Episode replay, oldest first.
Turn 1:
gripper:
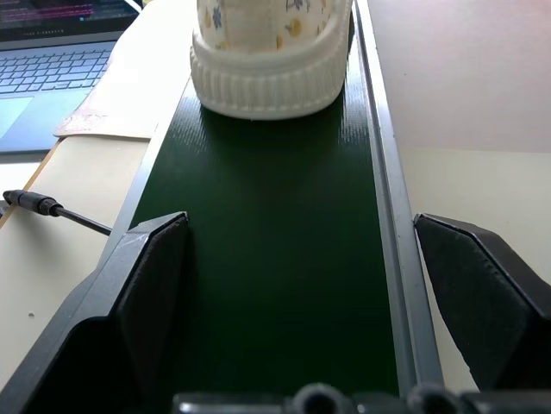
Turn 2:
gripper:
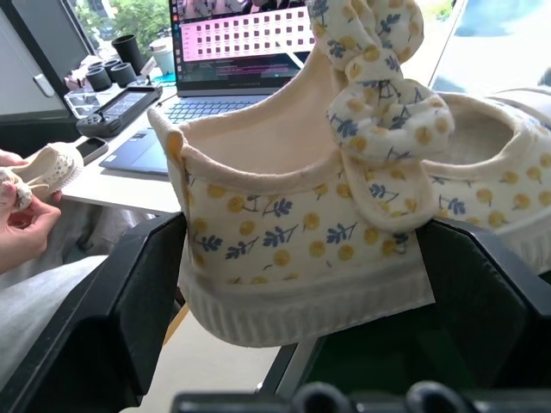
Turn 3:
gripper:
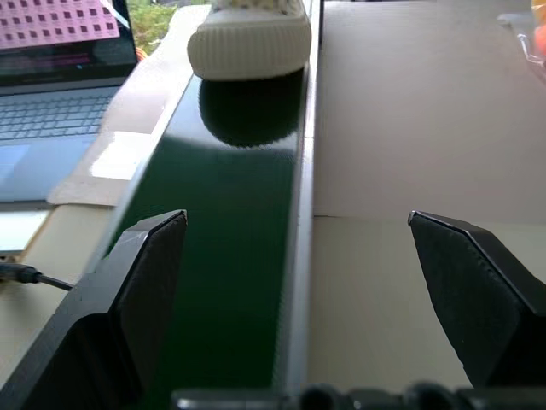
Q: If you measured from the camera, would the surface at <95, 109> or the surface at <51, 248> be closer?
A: the surface at <51, 248>
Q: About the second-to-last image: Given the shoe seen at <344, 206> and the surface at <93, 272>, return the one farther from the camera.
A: the shoe seen at <344, 206>
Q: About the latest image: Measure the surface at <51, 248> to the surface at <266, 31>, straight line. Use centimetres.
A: 20.4 centimetres
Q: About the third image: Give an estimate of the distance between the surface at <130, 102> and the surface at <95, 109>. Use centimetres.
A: 14.4 centimetres
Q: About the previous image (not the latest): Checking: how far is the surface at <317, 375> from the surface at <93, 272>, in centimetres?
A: 9.2 centimetres
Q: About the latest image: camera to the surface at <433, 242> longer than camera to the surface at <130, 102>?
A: no
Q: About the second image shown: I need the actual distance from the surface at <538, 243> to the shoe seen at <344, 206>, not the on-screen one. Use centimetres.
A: 6.9 centimetres
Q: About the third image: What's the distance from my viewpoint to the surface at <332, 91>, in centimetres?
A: 29.5 centimetres
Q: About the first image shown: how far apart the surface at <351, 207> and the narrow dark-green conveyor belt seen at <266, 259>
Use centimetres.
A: 3.1 centimetres
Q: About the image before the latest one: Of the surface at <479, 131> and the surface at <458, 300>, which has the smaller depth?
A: the surface at <458, 300>
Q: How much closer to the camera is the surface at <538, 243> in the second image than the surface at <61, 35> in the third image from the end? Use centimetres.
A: 31.2 centimetres
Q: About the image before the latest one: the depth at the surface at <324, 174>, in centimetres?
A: 9.9 centimetres
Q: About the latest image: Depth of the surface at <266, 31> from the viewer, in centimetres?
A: 23.9 centimetres
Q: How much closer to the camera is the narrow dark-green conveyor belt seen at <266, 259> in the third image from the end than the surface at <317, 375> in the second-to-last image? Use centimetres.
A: 2.9 centimetres
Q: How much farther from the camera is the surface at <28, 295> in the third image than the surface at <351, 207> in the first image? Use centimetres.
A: 8.5 centimetres
